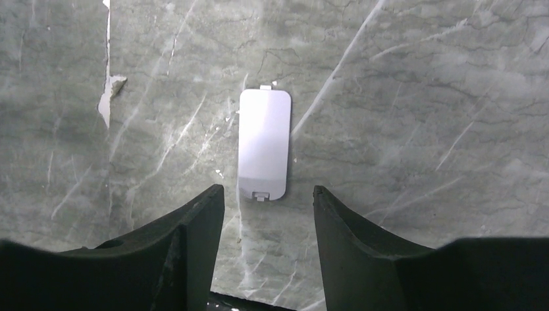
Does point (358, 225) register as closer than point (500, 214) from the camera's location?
Yes

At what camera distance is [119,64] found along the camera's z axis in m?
0.16

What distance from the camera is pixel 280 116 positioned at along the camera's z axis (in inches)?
6.07

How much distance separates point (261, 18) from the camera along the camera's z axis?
14.2cm

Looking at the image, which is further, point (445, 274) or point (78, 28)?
point (78, 28)

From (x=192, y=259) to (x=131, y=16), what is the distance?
12.9 centimetres

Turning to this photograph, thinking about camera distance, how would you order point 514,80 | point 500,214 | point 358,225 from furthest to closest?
1. point 500,214
2. point 514,80
3. point 358,225

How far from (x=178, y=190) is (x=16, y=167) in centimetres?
10.8

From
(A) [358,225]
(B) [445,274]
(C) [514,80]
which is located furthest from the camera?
(C) [514,80]

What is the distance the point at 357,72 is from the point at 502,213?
4.64 inches

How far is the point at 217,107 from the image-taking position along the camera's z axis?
158 mm

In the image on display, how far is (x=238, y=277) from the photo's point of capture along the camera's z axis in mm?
193

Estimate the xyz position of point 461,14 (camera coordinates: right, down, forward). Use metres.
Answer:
(0.089, -0.067, 0.133)

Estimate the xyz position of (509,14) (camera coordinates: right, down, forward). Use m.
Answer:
(0.110, -0.066, 0.131)

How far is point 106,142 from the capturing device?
0.17 metres

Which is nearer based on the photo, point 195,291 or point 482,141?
point 195,291

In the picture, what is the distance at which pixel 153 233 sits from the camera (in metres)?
0.08

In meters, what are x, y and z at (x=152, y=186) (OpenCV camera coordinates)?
(-0.076, 0.019, 0.178)

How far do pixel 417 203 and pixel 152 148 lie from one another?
0.520 feet

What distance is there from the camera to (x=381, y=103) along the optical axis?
149 mm

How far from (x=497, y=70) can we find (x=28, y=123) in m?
0.26

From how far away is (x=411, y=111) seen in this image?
149 mm

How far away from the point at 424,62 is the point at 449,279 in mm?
135
